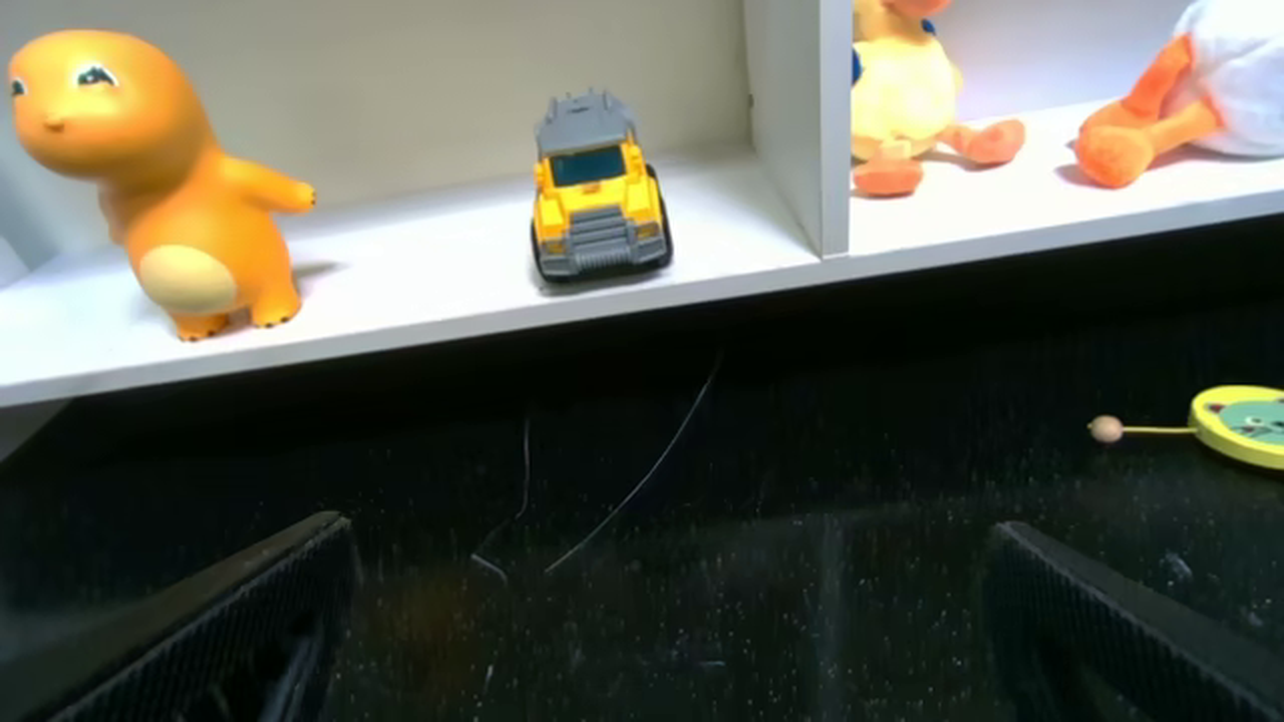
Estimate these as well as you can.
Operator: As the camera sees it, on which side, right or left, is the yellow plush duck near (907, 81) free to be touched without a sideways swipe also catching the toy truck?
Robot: Right.
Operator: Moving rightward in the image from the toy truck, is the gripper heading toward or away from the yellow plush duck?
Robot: Toward.
